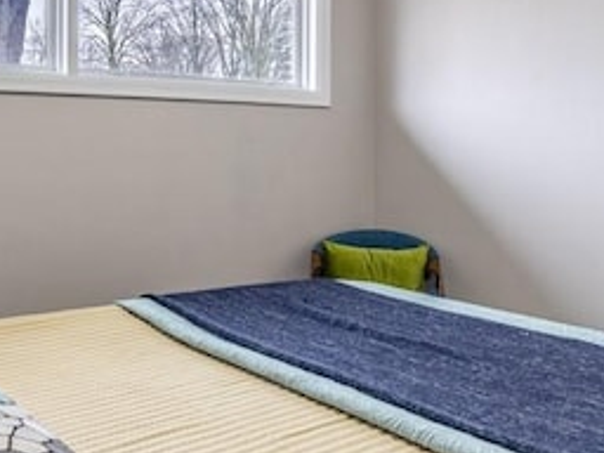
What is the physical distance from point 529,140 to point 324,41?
3.65 ft

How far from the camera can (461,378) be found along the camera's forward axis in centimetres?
151

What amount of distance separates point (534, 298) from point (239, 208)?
1.35 metres

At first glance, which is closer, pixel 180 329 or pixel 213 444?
pixel 213 444

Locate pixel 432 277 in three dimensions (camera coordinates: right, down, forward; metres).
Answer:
(0.62, 0.23, 3.44)

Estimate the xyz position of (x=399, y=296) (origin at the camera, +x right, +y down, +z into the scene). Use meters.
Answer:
(0.32, 0.22, 2.37)

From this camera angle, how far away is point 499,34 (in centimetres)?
314

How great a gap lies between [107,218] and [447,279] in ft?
5.38

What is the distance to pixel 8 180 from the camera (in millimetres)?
2562

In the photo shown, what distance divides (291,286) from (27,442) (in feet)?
6.08

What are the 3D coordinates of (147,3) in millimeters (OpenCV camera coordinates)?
(-686, -988, 2989)

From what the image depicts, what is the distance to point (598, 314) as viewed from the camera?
9.46 ft

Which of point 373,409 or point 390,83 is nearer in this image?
point 373,409

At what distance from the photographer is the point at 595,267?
113 inches

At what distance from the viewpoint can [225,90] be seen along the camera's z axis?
124 inches

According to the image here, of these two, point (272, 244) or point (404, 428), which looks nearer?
point (404, 428)

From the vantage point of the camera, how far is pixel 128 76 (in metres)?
2.86

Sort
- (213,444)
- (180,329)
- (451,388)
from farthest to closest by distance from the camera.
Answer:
(180,329), (451,388), (213,444)

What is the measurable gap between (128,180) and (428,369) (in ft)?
5.61

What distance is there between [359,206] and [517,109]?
98 cm

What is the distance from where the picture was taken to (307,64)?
11.5 ft

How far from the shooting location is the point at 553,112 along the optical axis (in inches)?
117

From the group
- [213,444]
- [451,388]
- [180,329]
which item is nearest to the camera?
[213,444]
